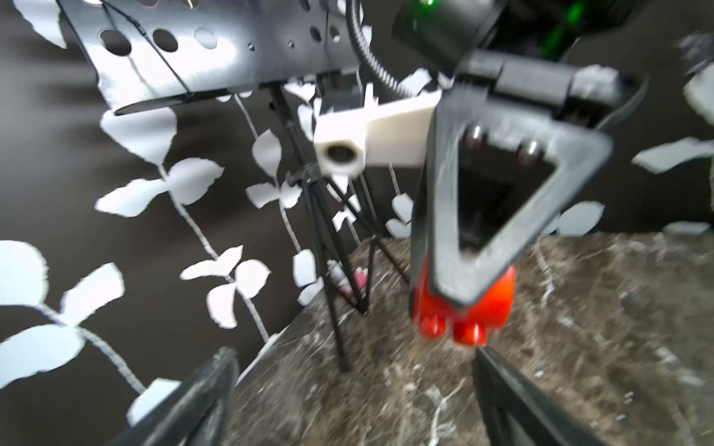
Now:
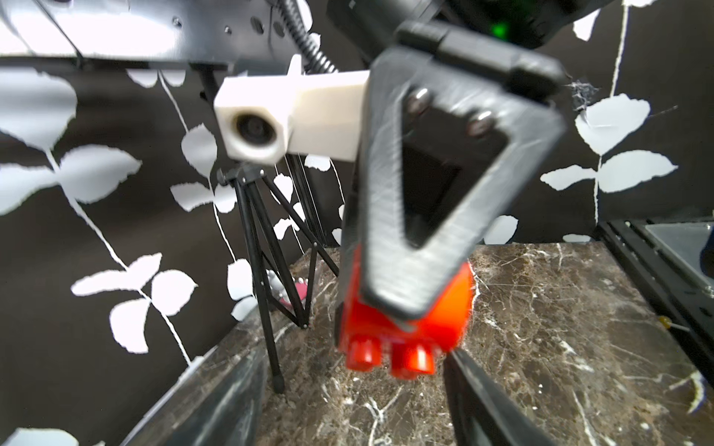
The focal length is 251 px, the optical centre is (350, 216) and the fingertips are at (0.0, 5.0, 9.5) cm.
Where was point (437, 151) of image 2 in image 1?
[491, 173]
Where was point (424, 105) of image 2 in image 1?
[479, 144]
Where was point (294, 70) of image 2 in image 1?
[369, 101]
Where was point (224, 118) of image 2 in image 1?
[319, 150]
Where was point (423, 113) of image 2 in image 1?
[478, 149]
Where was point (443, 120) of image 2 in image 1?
[496, 153]
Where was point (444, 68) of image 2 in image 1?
[499, 105]
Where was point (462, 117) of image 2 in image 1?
[513, 152]
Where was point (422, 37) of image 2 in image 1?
[480, 76]
